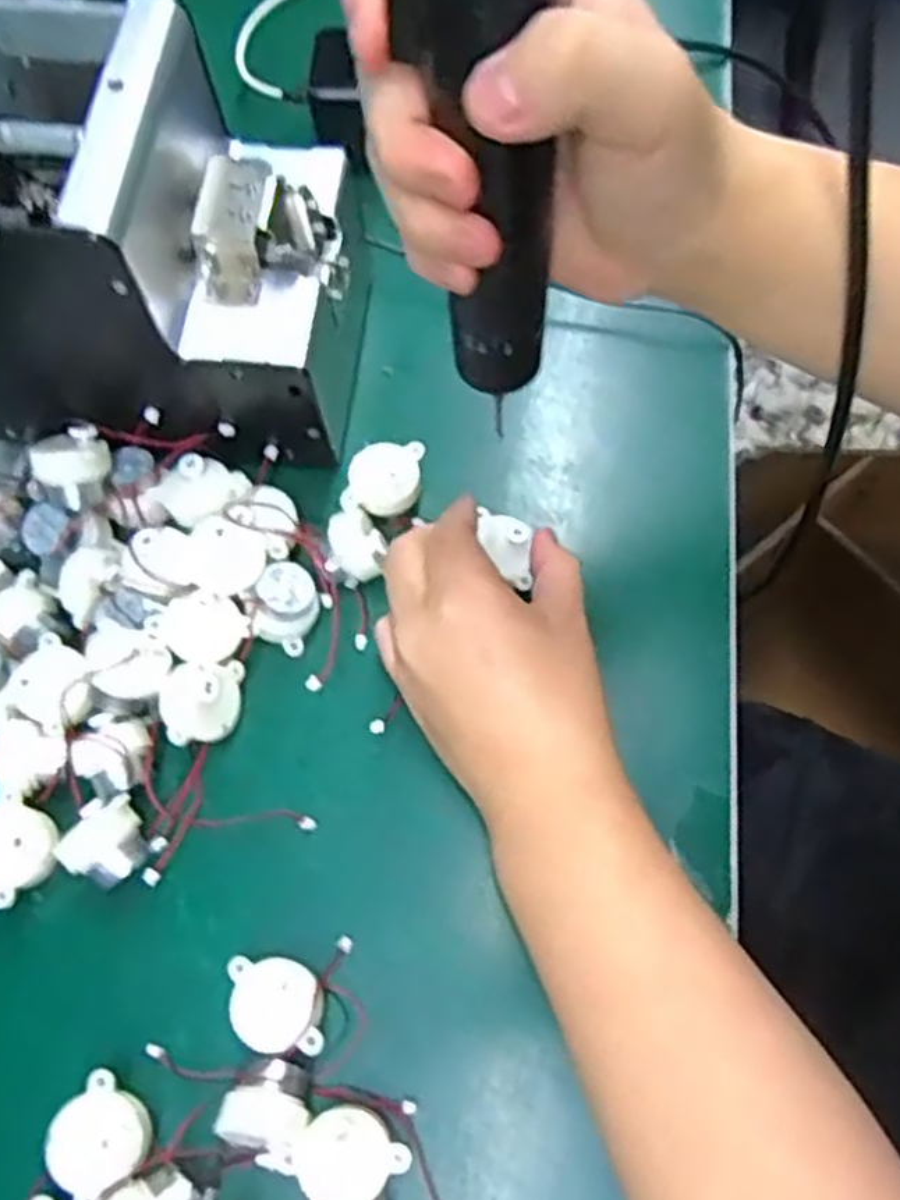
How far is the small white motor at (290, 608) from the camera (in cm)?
41.7
